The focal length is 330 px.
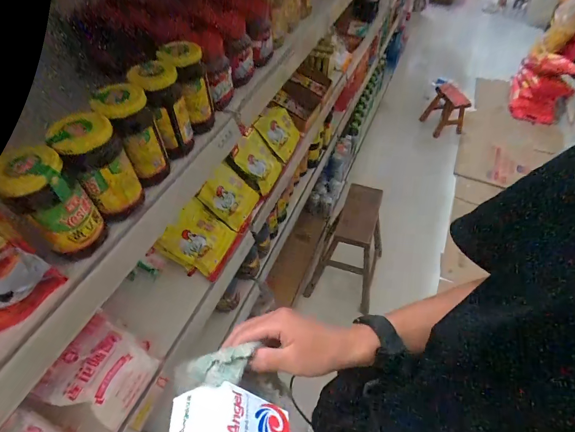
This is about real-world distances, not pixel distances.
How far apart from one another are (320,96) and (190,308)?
93.6 cm

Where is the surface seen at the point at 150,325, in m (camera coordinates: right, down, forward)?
(-0.316, 0.252, 0.757)

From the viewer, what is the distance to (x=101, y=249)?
0.42 meters

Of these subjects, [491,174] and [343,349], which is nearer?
[343,349]

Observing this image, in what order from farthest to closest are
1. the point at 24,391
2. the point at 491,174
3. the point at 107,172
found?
the point at 491,174, the point at 24,391, the point at 107,172

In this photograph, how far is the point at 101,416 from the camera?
0.56m

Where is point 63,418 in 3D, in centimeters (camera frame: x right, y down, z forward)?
(-36.8, 33.3, 54.0)

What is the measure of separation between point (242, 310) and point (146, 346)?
0.51 m

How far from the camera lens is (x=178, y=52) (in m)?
0.49

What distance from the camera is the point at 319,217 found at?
1.71 metres

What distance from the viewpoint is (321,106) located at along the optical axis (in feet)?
4.46

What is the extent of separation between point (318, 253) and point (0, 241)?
1.44 m

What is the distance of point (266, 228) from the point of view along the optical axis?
113.5 centimetres

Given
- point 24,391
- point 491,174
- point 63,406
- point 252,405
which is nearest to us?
point 252,405

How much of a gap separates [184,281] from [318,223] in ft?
3.36

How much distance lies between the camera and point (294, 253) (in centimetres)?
166.0

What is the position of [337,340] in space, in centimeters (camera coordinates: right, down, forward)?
(5.2, 13.1, 34.4)

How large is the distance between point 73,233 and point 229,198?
0.50m

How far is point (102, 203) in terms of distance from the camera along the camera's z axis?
40.2 cm

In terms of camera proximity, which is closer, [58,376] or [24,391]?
[58,376]

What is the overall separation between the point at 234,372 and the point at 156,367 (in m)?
0.41

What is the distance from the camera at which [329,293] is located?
5.897 ft

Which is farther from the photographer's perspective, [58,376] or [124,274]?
[124,274]
